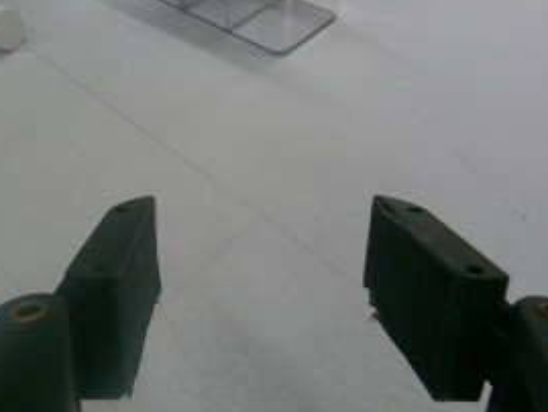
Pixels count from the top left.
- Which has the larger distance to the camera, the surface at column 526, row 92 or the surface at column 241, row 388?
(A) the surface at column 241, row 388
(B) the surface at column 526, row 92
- B
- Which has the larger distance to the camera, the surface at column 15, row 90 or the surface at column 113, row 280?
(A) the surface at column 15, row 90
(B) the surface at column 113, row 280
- A
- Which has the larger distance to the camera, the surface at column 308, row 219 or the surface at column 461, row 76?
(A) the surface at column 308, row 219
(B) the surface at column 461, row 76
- B
